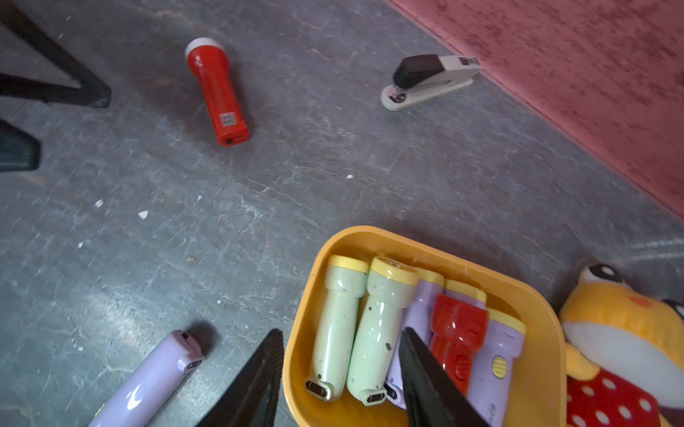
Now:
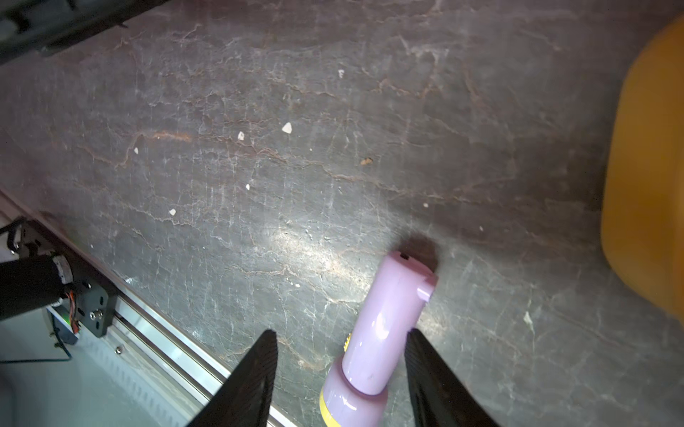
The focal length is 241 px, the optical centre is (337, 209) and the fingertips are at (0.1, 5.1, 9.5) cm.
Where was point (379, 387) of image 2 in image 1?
out of view
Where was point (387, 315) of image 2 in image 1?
[146, 385]
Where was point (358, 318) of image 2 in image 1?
[120, 388]
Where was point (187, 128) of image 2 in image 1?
[47, 175]
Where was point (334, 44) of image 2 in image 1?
[202, 179]
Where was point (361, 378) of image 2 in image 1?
out of view
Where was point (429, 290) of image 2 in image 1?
[187, 362]
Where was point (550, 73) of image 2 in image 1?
[302, 247]
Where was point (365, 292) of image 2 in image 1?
[141, 363]
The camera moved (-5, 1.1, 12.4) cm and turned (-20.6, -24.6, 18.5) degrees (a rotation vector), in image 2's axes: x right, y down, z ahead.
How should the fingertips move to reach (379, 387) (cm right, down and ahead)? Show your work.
Same point in image 1: out of view, so can't triangulate
Estimated depth ~ 16.4 cm
Right of the camera ~ 2.9 cm
Down from the camera ~ 11.4 cm
Offset = (right, down, depth) - fingertips = (2.9, 11.4, 16.4) - (0.1, 5.1, 9.5) = (2.8, 6.3, 6.9) cm
Between the fingers? no
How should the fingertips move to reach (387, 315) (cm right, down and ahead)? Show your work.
Same point in image 1: (146, 385)
Lens distortion: small, but non-square pixels can throw off triangulation
Estimated depth ~ 15.5 cm
Right of the camera ~ 3.2 cm
Down from the camera ~ 6.4 cm
Offset = (right, down, depth) - fingertips = (3.2, 6.4, 15.5) - (0.1, 5.1, 9.5) = (3.1, 1.3, 6.0) cm
Between the fingers? no
